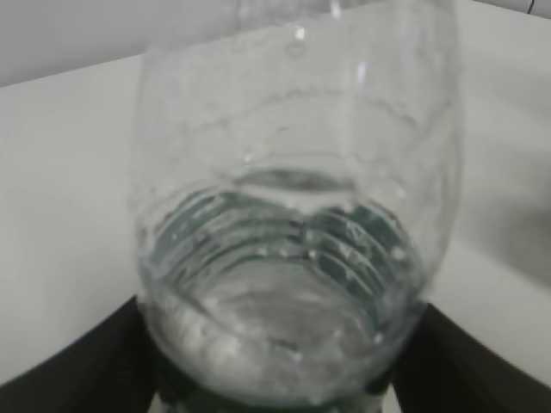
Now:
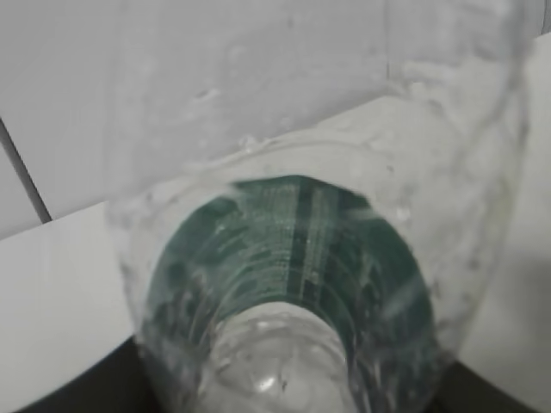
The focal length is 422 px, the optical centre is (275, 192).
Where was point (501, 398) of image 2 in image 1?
on the gripper
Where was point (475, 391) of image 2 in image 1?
on the gripper
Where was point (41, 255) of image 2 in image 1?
out of view
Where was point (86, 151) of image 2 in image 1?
out of view
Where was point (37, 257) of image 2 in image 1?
out of view
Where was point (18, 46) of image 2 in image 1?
out of view
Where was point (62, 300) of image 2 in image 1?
out of view
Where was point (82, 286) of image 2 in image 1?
out of view
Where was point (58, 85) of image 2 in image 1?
out of view
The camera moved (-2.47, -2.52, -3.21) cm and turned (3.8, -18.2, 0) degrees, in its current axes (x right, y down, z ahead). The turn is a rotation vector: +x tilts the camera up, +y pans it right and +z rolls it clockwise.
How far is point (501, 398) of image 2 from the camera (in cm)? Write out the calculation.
Match in image 1: it moves with the camera, so can't triangulate
Depth: about 7.1 cm
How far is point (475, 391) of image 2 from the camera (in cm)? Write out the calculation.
Match in image 1: it moves with the camera, so can't triangulate
Depth: about 7.2 cm
